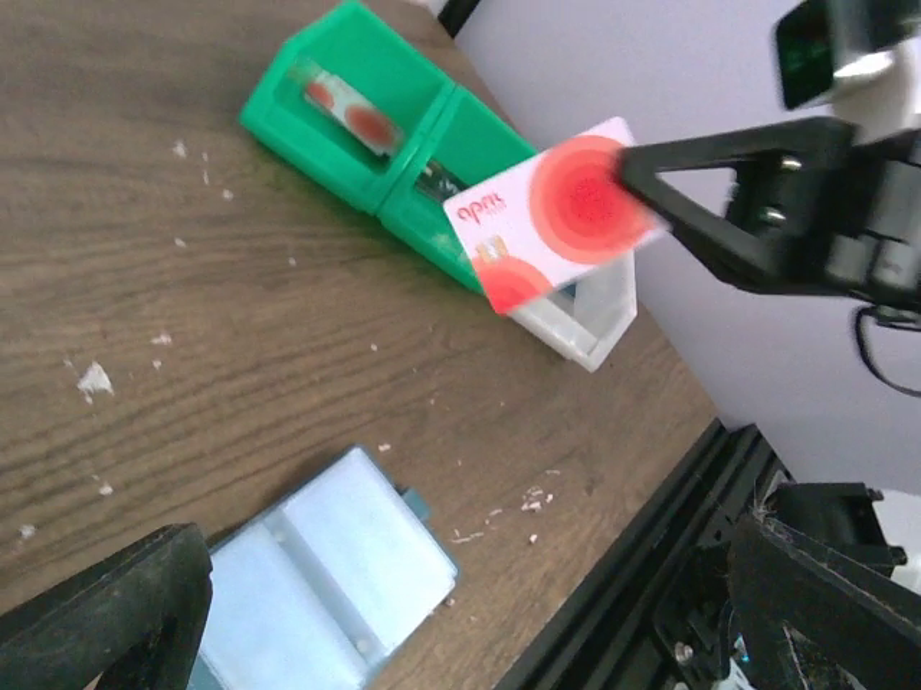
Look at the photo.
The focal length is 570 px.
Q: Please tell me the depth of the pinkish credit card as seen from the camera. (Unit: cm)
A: 24
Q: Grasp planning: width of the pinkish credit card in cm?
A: 7
